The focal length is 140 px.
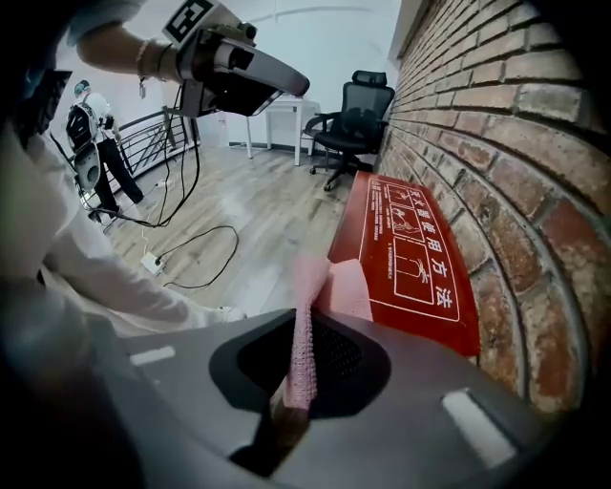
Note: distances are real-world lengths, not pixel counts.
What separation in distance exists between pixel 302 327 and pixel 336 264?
0.252 ft

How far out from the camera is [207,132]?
8.134 feet

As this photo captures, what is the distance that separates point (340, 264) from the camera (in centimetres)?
14.8

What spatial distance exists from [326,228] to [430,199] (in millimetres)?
733

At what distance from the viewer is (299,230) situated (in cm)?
93.6

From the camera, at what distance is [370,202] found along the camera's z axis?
229 mm

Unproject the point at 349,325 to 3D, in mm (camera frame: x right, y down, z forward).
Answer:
(29, 54, 80)

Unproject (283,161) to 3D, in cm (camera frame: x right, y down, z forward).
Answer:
(-28.2, -105.1, 181.9)

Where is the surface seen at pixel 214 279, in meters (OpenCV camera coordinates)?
(-0.465, 0.209, 0.667)

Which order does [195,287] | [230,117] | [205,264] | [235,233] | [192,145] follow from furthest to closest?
[192,145], [230,117], [235,233], [205,264], [195,287]

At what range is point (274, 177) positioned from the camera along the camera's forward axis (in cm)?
147.7

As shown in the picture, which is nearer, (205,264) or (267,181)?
(205,264)

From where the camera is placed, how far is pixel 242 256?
77.5cm

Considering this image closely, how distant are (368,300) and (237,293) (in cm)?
66.3

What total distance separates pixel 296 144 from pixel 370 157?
99.8 cm

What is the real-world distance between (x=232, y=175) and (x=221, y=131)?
1942mm

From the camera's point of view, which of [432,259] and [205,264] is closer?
[432,259]

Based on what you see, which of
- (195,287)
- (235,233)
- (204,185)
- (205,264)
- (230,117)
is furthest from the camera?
(230,117)

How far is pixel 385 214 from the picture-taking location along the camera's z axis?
0.20 metres

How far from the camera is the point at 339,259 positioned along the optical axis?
15.1cm

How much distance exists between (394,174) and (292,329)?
87.8cm

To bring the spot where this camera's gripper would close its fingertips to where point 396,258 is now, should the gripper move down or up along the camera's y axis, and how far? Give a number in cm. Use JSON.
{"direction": "up", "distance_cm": 3.1}

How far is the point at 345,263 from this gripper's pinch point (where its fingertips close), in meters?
0.07

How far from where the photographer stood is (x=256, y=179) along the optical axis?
1.43m

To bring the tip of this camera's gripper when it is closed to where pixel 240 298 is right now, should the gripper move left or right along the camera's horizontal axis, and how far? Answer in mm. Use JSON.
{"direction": "left", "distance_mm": 291}

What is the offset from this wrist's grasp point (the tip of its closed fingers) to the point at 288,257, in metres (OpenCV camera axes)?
(-0.076, 0.048, 0.682)

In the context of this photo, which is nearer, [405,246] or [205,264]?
[405,246]
